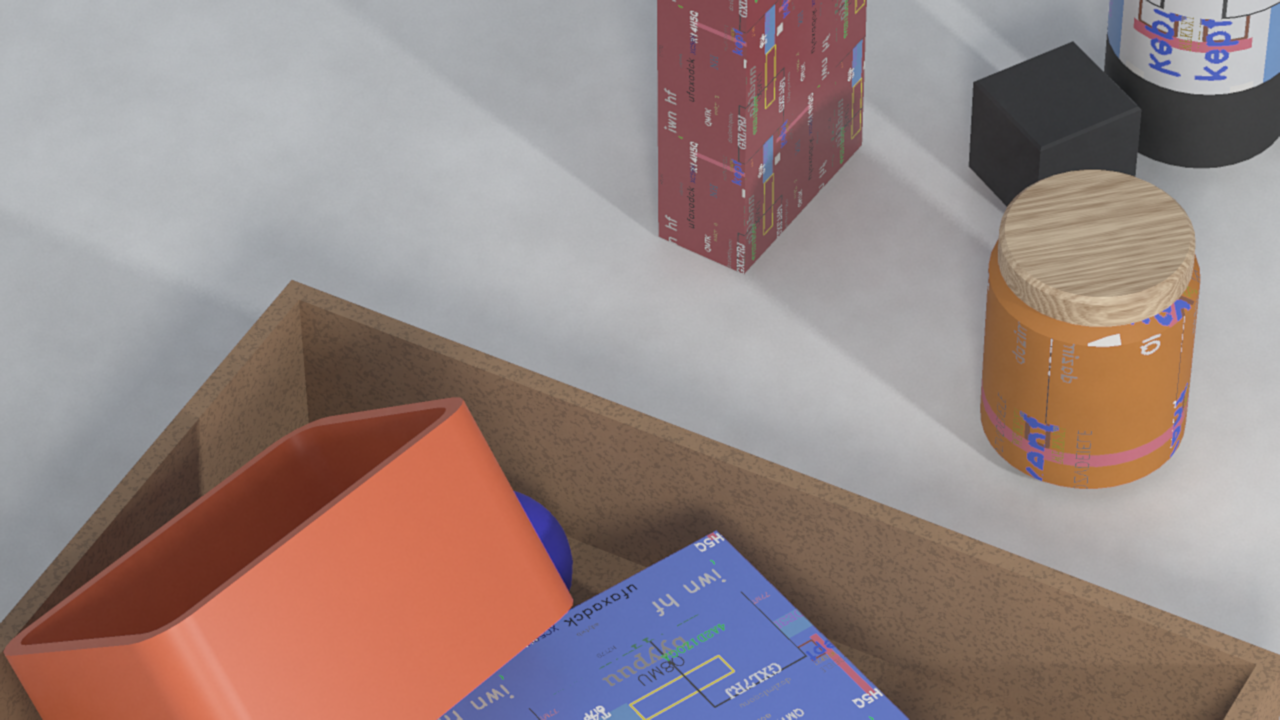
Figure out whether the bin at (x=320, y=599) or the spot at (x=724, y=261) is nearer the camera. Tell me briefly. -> It looks like the bin at (x=320, y=599) is nearer.
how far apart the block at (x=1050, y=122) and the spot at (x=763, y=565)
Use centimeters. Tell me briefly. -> Around 25cm, point to point.
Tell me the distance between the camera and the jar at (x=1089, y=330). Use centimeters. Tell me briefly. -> Close to 178cm.
